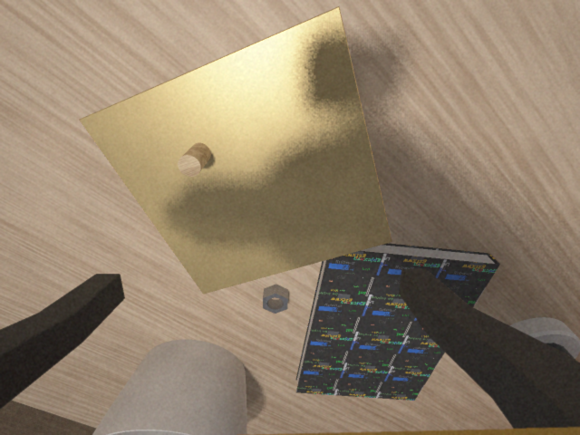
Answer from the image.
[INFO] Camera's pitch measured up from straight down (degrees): 31°
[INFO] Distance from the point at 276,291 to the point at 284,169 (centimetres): 16cm
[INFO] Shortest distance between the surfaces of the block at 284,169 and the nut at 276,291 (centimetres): 6cm
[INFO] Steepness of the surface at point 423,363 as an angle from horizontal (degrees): 0°
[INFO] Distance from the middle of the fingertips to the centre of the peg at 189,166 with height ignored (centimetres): 5cm
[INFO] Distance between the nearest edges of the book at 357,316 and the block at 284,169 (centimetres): 2cm
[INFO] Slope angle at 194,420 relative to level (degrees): 85°
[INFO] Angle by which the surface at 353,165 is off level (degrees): 0°
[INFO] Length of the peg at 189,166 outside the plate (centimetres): 2cm
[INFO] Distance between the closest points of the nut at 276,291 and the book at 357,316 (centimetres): 3cm
